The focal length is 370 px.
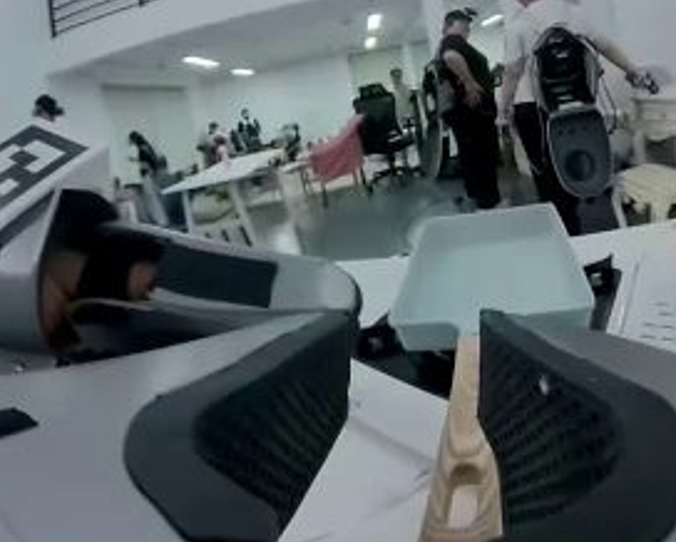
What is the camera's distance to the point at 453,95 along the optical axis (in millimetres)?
2197

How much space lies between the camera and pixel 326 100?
629.3cm

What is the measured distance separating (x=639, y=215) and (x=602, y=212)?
0.739ft

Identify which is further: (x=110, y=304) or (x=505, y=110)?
(x=505, y=110)

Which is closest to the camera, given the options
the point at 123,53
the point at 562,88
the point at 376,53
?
the point at 562,88

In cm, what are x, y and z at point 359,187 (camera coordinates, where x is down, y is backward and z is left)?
(-97.1, -441.5, -24.1)

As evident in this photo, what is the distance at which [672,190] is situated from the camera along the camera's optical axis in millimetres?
1233

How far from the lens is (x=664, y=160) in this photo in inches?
66.97

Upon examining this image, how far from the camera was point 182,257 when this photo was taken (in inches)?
5.93

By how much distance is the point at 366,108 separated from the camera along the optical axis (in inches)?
152.10

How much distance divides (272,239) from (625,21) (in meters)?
3.39

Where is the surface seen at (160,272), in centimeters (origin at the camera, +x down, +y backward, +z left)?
(0.3, -14.8, 6.9)

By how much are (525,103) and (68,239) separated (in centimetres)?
205.9

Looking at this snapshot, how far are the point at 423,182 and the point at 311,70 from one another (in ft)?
12.18

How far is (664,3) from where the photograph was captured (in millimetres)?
1298

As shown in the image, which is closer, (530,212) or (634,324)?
(634,324)

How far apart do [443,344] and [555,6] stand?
2.03 metres

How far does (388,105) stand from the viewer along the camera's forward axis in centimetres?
384.5

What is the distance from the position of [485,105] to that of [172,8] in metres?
4.14

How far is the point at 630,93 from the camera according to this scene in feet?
5.13

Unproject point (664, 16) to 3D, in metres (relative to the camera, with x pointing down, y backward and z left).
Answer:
(-1.362, -1.344, -1.948)

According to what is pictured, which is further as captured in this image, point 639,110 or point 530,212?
point 639,110

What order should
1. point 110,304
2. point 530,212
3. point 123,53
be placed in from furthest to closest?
point 123,53
point 530,212
point 110,304
